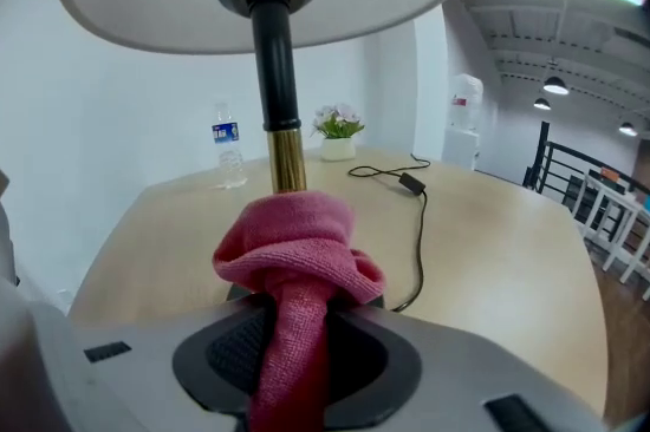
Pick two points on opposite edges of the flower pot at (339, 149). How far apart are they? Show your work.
True size ~ 12.1 cm
Edge pixels: (322, 149), (355, 149)
Apparent size = 355 - 322 = 33 px
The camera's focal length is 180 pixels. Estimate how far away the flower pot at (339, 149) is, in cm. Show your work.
Distance = focal length * true size / apparent size = 180 * 12.1 / 33 = 66.0 cm
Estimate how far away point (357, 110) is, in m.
0.955
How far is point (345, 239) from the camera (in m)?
0.104
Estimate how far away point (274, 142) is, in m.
0.091
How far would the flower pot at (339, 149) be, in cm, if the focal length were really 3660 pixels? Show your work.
Distance = focal length * true size / apparent size = 3660 * 12.1 / 33 = 1342.0 cm
